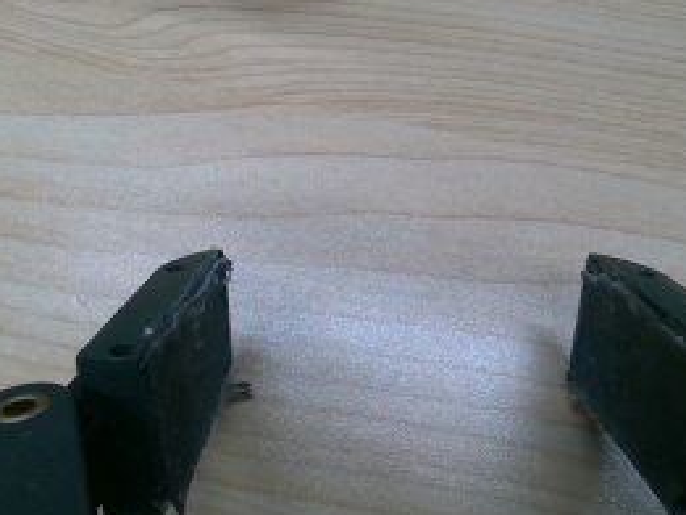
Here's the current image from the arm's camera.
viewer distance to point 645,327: 7 centimeters
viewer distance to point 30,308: 11 centimeters
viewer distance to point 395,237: 12 centimeters
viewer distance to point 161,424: 6 centimeters
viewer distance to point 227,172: 13 centimeters
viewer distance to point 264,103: 14 centimeters
